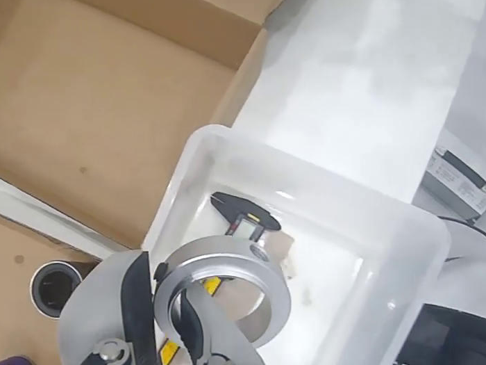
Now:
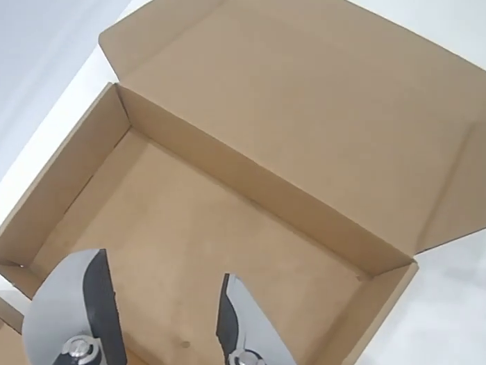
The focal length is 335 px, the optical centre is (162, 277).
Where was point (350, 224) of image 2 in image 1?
[208, 8]
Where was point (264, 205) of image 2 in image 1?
[144, 27]
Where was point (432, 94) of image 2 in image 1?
out of view
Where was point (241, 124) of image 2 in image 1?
out of view
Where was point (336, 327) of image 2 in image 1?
hidden
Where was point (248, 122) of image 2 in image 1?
out of view
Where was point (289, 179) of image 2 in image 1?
out of view
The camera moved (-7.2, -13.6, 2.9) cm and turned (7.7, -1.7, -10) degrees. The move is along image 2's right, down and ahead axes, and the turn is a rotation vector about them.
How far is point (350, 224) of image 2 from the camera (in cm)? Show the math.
Match in image 1: (208, 8)
Lens distortion: too large to triangulate
Estimated depth ≈ 27.2 cm
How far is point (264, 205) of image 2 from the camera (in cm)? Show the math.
Match in image 1: (144, 27)
Lens distortion: too large to triangulate
Estimated depth ≈ 33.8 cm
